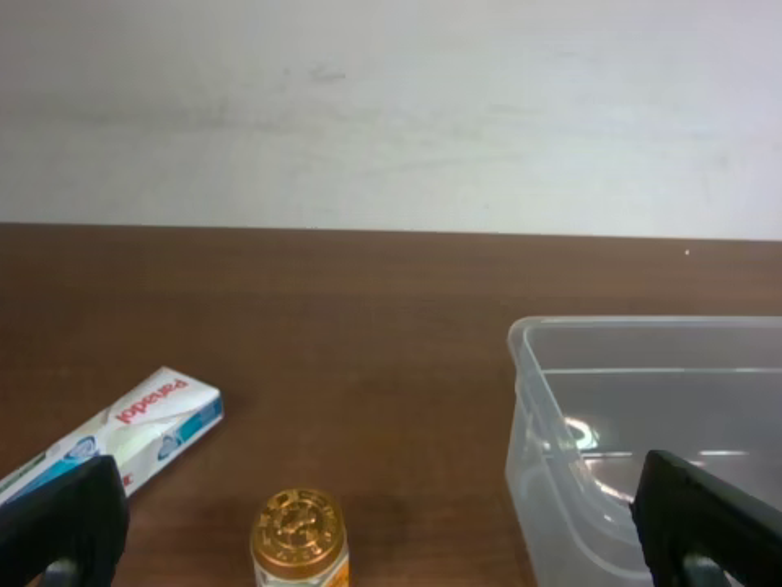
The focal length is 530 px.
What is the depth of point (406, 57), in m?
0.56
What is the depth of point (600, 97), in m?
0.58
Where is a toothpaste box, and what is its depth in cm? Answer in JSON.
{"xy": [165, 414], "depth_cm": 31.2}
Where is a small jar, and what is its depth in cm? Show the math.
Pixel: (298, 537)
Opposite edges: (251, 538), (346, 538)
Size in pixels = 346 - 251 = 95 px
Physical size ~ 4.0 cm
Distance from the camera = focal length * physical size / size in pixels = 530 * 4.0 / 95 = 22.3 cm
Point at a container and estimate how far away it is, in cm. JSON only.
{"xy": [766, 397], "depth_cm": 31.4}
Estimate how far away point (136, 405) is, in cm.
31.3
